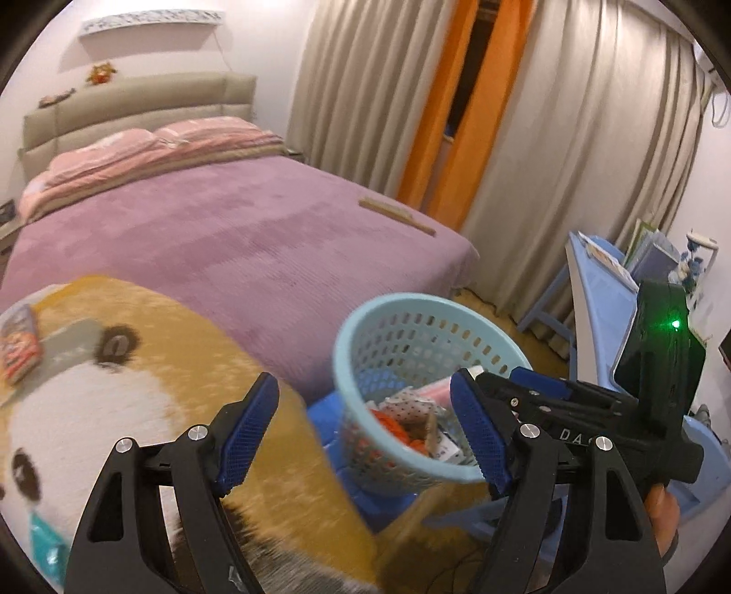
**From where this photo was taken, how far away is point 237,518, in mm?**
Around 126 mm.

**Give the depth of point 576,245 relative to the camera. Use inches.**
Around 40.2 in.

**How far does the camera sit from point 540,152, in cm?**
Its depth is about 120.6 cm.

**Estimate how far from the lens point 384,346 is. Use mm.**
Estimated at 423 mm.

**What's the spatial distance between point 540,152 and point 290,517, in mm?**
Close to 1798 mm.

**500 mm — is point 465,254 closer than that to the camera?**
no

